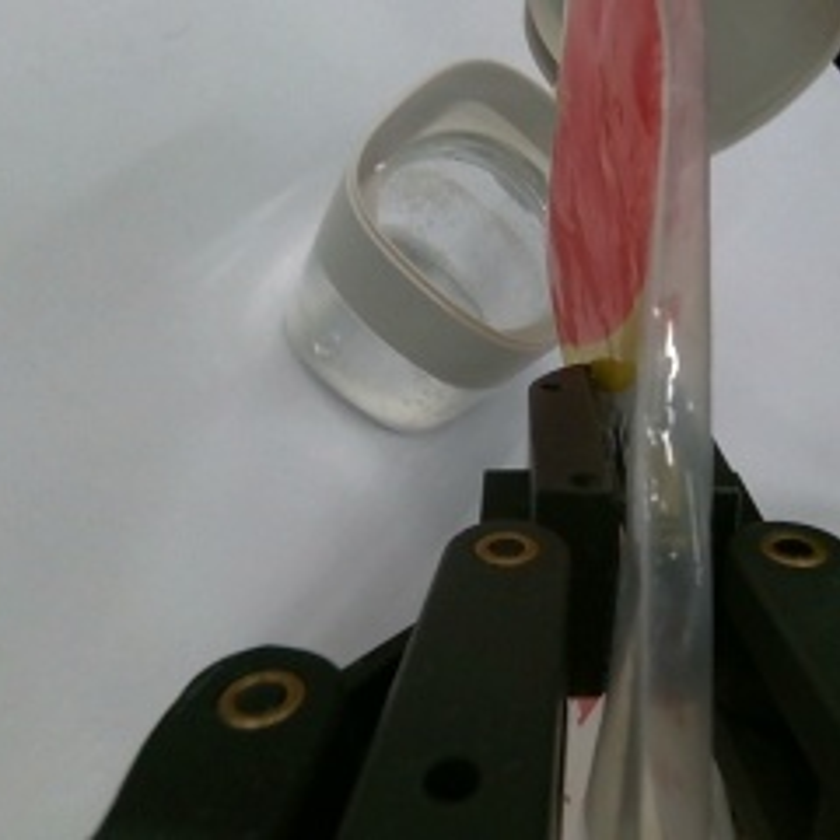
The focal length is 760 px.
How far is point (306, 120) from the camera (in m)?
0.29
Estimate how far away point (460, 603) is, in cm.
6.8
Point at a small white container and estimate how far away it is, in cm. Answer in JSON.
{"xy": [418, 323], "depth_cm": 19.6}
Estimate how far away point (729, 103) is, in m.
0.20
